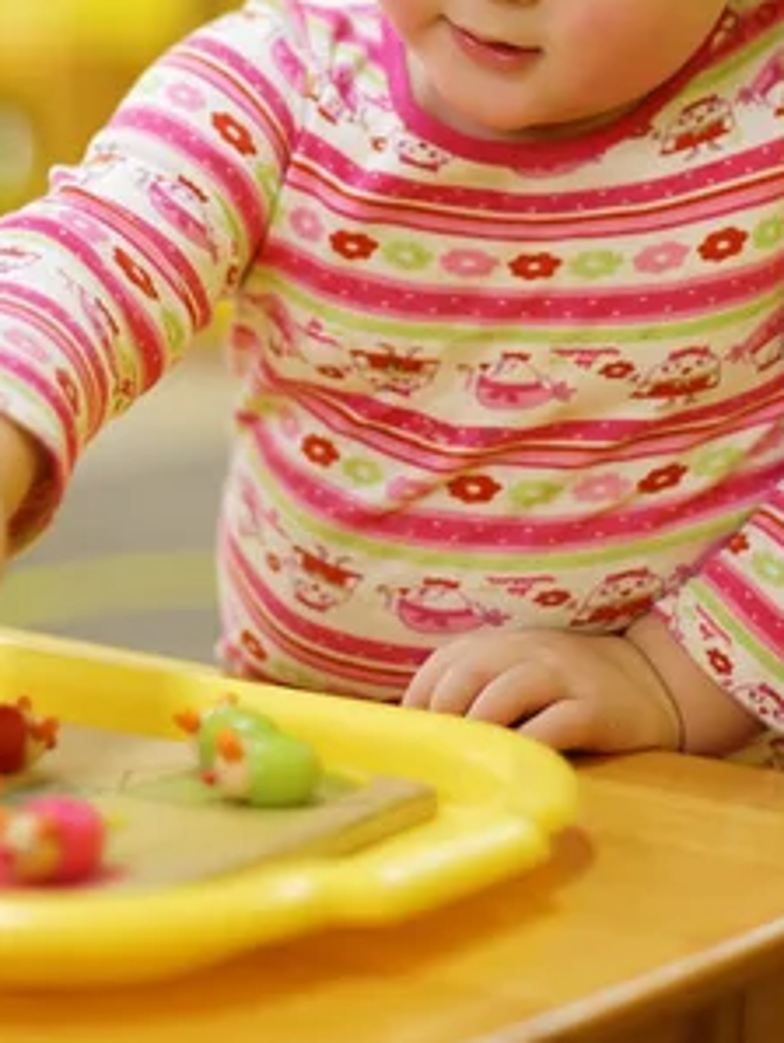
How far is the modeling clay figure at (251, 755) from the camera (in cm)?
104.1
